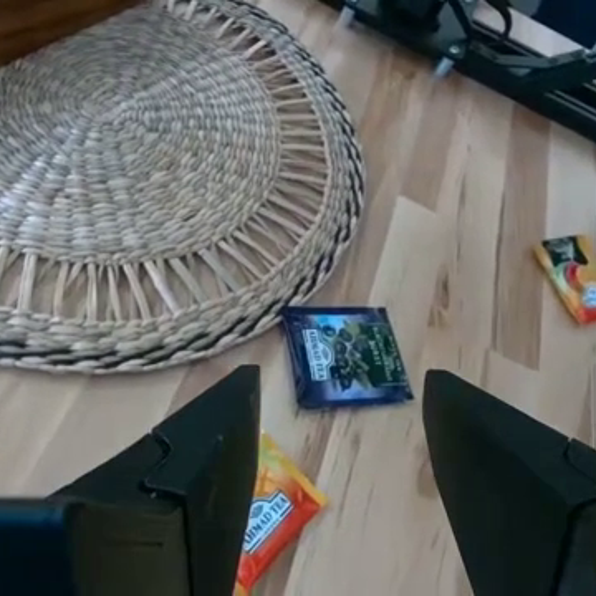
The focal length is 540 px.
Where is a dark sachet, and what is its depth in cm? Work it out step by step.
Position in the image: (345, 353)
Edge pixels: (345, 307), (349, 407)
Size in pixels = √((349 - 345)² + (407 - 307)²) = 100 px
Real size ≈ 6.4 cm
Distance from the camera = focal length × real size / size in pixels = 540 × 6.4 / 100 = 34.6 cm
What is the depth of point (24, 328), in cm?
27.4
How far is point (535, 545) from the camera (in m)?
0.067
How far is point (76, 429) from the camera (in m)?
0.261
